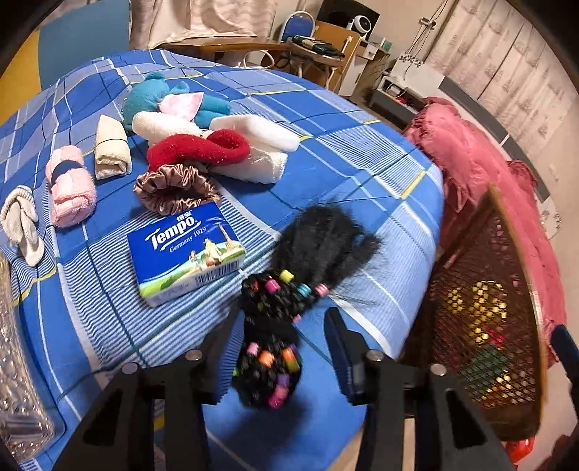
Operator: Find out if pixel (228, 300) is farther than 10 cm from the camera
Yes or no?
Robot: Yes.
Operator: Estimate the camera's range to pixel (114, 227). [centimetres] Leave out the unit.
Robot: 15.4
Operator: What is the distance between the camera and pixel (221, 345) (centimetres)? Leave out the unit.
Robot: 8.1
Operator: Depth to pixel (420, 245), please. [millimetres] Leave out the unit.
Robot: 230
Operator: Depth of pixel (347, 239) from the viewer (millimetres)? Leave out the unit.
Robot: 161
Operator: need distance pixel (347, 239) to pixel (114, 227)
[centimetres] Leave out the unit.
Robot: 19.7
